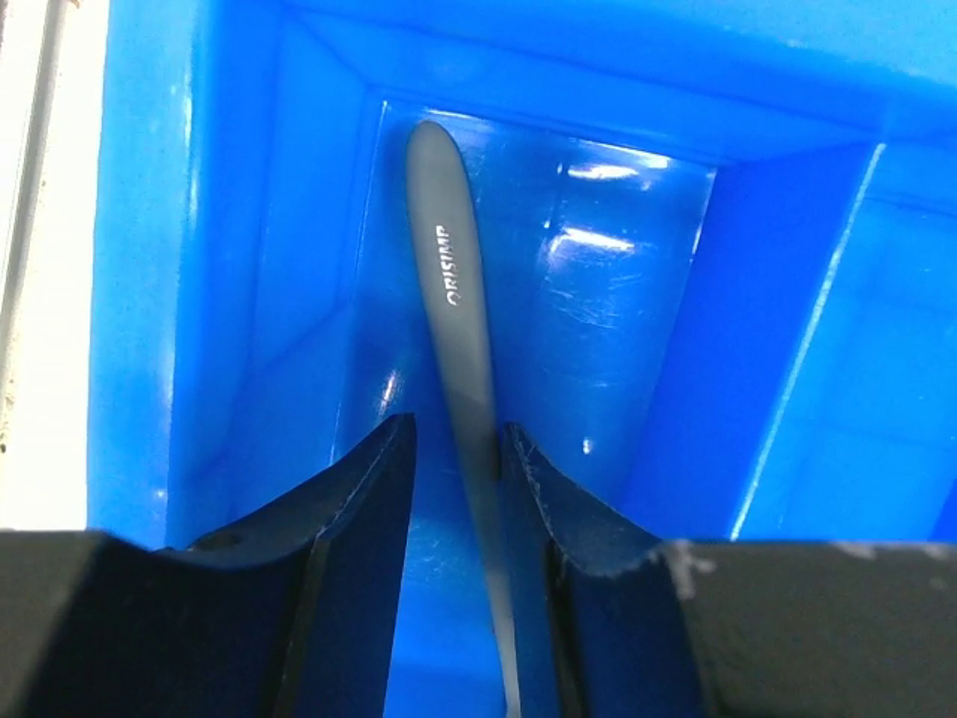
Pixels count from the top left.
Quick one: fingertip distance to the blue bin at pixel 226,225? Answer in a sentence.
Answer:
From the end effector fingertips to the blue bin at pixel 226,225 it is 80 millimeters.
From the tips of the fingers, how far is it to the grey toothbrush at pixel 452,299? Answer in a sentence.
Answer:
The separation between the fingertips and the grey toothbrush at pixel 452,299 measures 36 millimeters.
